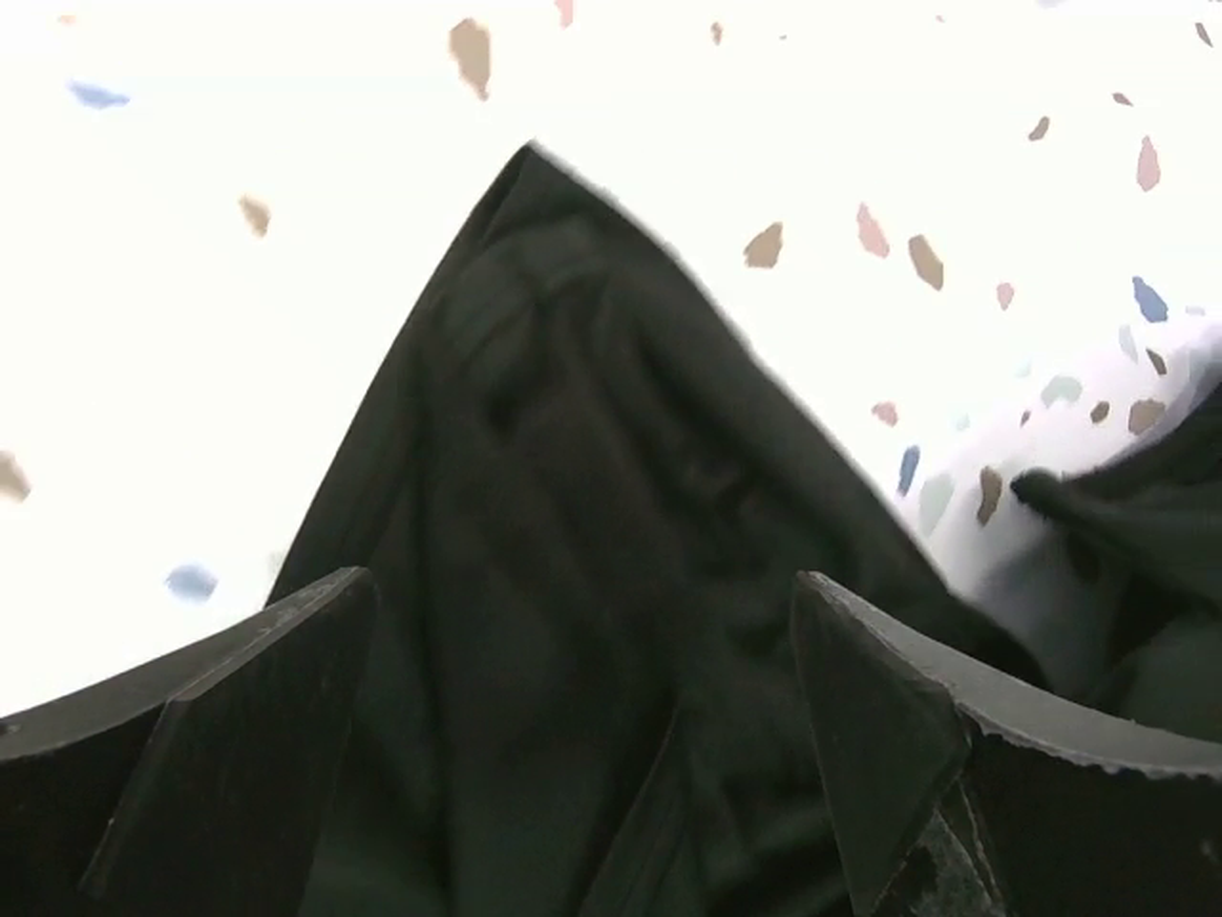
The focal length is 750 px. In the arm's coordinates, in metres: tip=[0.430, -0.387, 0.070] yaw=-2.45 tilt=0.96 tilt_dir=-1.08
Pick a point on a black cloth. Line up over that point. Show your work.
Black cloth: pixel (583, 497)
Where the gripper would land: (538, 574)
Offset right in the picture ≈ 0.011 m
Offset up in the picture ≈ 0.019 m
Picture right, in the arm's axes = (cos(yaw), sin(yaw)) = (cos(-2.45), sin(-2.45)) = (-0.770, -0.638)
Picture up, in the arm's axes = (-sin(yaw), cos(yaw)) = (0.638, -0.770)
Move = offset right · picture right + offset up · picture up = 0.011 · (-0.770, -0.638) + 0.019 · (0.638, -0.770) = (0.004, -0.022) m
Goal = tip + move = (0.430, -0.387) + (0.004, -0.022) = (0.434, -0.409) m
Distance to move = √(0.004² + (-0.022)²) = 0.022 m
Lined up before moving (within 0.02 m)? 0.022 ≥ 0.02, so no
